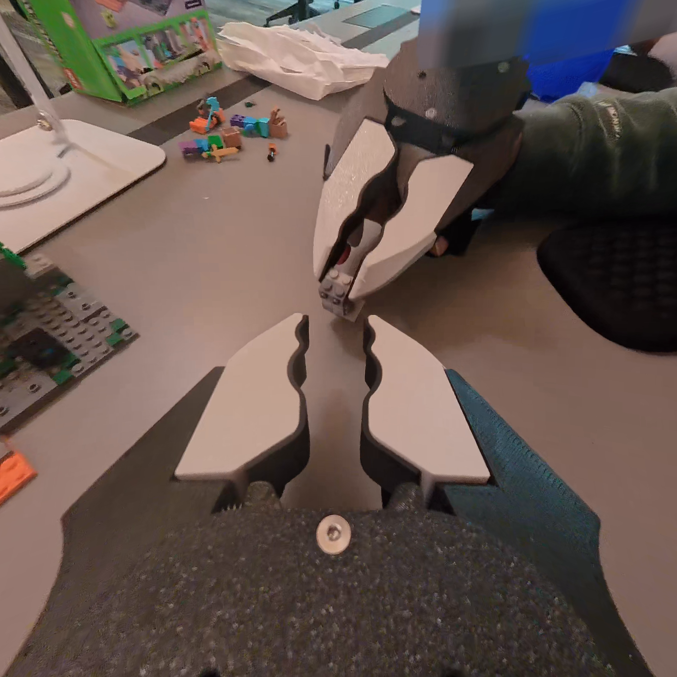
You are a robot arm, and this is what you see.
Prompt: What's the depth of the spot at <73, 144> in this frame in cm? Round it.
Response: 30

Prompt: Please report how much more distance separates the camera from the spot at <302, 224> than from the spot at <49, 355>. (Unit: cm) Round it.
Response: 9

Prompt: Tell me whether the spot at <413, 296> is closer to the camera than the spot at <297, 15>. Write 1 for yes and 0 for no.
Response: 1

